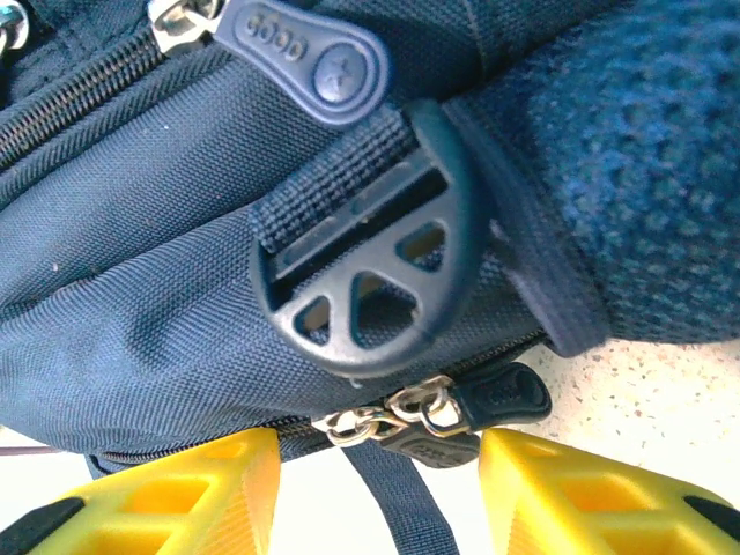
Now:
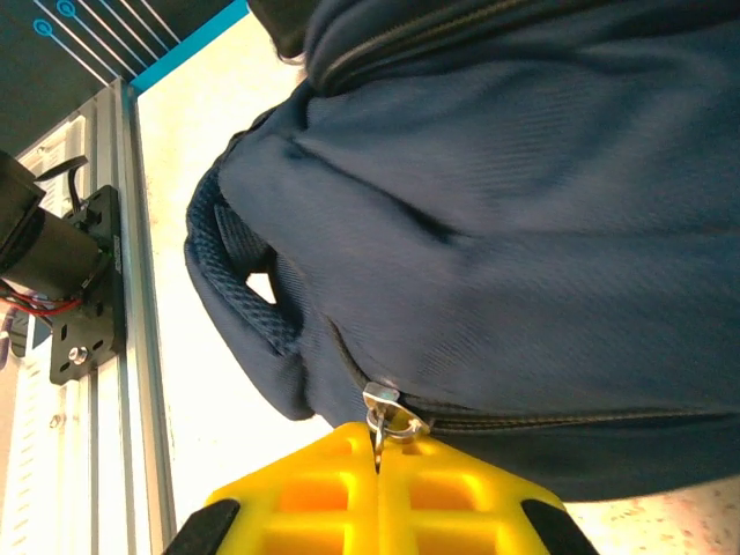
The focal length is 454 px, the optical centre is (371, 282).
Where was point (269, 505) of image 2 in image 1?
on the gripper
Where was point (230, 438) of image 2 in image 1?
hidden
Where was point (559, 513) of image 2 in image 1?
on the gripper
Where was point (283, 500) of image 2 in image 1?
on the gripper
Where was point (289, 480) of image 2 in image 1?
on the gripper
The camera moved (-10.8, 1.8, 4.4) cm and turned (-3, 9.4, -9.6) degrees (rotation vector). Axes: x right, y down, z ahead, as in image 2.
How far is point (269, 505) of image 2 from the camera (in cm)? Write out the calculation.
In image 1: it moves with the camera, so can't triangulate
Depth: about 6.3 cm
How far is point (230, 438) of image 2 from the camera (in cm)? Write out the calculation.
In image 1: hidden, so can't triangulate
Depth: about 27.0 cm
